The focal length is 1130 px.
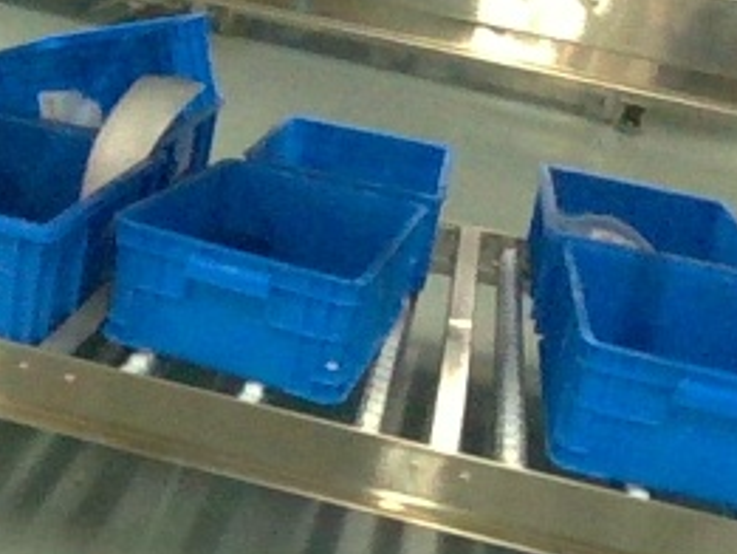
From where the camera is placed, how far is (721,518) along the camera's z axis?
1269mm

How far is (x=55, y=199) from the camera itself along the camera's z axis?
1731mm

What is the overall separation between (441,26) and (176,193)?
60.1cm

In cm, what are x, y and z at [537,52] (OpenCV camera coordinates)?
(15.0, -20.2, 102.9)

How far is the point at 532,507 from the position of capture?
50.47 inches

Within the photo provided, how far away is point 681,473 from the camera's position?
1.314 metres

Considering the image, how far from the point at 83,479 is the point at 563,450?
745 millimetres

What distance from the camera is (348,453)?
1.280 metres

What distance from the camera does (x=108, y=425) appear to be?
130.0 centimetres

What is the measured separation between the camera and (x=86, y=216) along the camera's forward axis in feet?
4.435

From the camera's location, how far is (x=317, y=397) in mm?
1346

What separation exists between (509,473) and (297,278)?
32.3 centimetres

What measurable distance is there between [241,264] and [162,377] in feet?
0.665

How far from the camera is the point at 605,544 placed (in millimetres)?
1289

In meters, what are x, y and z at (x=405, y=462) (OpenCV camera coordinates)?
(0.040, 0.208, 1.276)

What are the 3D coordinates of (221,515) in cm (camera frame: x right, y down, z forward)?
(-21.7, 35.2, 165.2)
